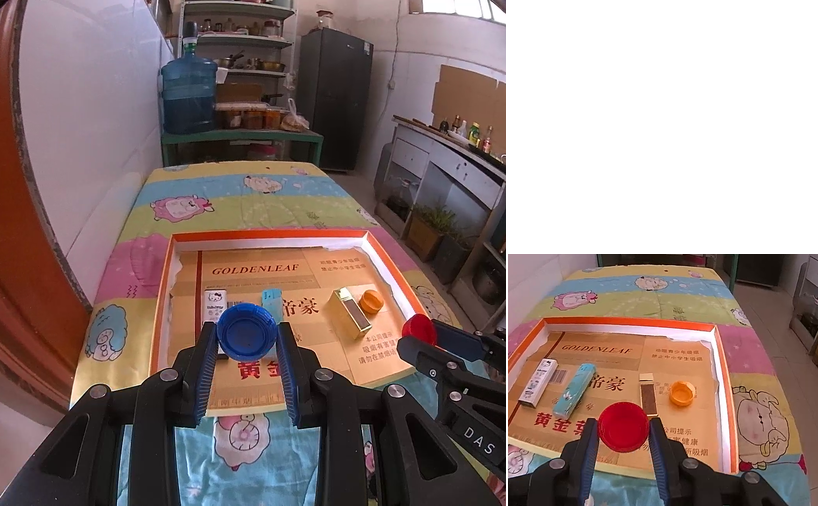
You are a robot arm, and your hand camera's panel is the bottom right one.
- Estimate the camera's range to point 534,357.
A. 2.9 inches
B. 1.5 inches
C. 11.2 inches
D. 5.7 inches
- C
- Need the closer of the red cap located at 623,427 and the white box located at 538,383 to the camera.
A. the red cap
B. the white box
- A
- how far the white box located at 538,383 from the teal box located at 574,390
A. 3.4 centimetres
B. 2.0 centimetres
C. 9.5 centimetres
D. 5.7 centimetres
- D
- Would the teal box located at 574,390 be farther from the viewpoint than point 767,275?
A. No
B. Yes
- A
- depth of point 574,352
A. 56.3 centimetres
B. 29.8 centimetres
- B
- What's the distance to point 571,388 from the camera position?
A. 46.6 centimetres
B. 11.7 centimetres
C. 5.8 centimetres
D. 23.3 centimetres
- D
